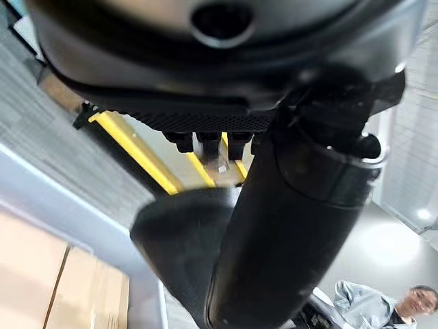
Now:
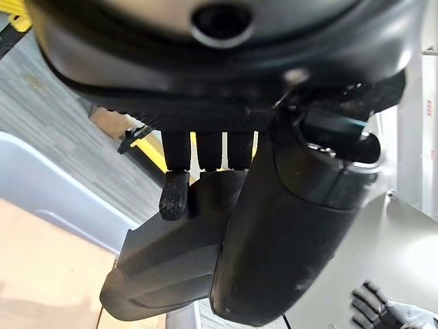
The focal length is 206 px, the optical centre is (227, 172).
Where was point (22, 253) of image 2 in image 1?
out of view
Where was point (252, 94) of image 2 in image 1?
on the gripper
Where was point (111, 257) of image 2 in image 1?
[65, 245]
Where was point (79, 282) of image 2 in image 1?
[24, 274]
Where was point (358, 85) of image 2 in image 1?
on the gripper
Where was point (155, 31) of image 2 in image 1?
on the gripper
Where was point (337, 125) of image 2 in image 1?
on the gripper
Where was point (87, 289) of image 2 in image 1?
[36, 282]
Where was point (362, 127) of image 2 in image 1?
on the gripper
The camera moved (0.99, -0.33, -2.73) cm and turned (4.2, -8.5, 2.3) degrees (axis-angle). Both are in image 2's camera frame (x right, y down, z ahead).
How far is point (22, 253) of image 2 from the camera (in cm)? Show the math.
In image 1: out of view, so can't triangulate
Estimated depth ≈ 32.5 cm
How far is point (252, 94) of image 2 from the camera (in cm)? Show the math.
In image 1: it moves with the camera, so can't triangulate
Estimated depth ≈ 5.2 cm
